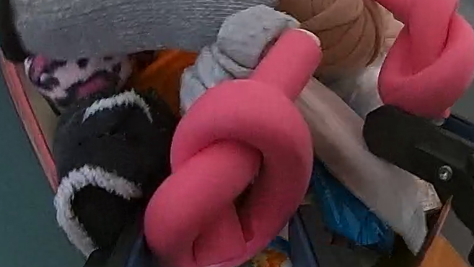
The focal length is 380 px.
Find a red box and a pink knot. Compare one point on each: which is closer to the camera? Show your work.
Red box: at (29, 115), depth ≈ 15.3 cm
Pink knot: at (235, 171), depth ≈ 9.2 cm
Depths: 9.2 < 15.3
Closer to the camera: pink knot
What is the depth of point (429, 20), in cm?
12.2
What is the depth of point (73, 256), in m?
0.16
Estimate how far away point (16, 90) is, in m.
0.17
